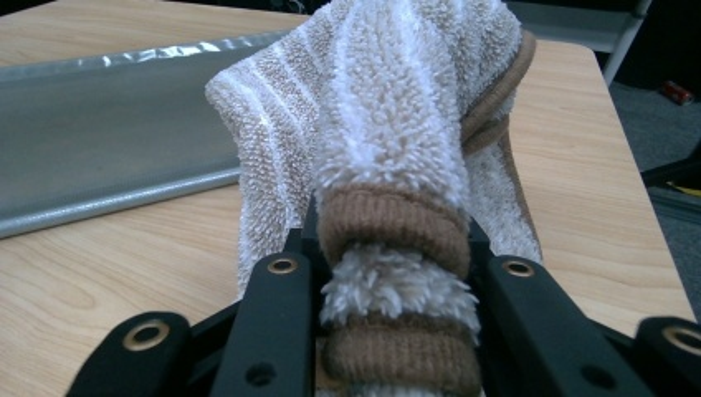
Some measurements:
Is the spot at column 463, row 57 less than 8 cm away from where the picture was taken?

Nope

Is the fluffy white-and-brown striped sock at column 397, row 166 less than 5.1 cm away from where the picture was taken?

Nope

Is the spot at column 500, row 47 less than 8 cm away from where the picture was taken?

Nope

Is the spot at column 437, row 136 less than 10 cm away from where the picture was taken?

Yep

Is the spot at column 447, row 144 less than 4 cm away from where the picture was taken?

Nope

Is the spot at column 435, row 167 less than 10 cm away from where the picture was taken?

Yep

